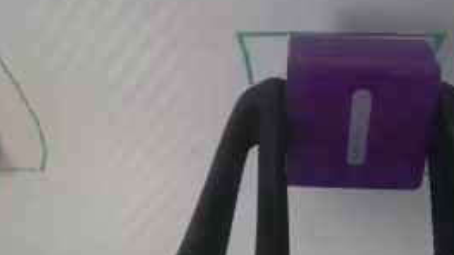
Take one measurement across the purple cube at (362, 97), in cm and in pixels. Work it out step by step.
True size ~ 3.2 cm
Opposite edges: (359, 186), (365, 38)
Apparent size = sqrt((365 - 359)**2 + (186 - 38)**2) = 148 px
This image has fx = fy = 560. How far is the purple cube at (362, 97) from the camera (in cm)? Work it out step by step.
Distance from the camera = focal length * true size / apparent size = 560 * 3.2 / 148 = 12.1 cm
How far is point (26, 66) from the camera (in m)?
0.149
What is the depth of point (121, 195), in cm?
17.2
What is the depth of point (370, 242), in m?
0.182
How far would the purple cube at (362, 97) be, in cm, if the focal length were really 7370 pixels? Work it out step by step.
Distance from the camera = focal length * true size / apparent size = 7370 * 3.2 / 148 = 159.4 cm
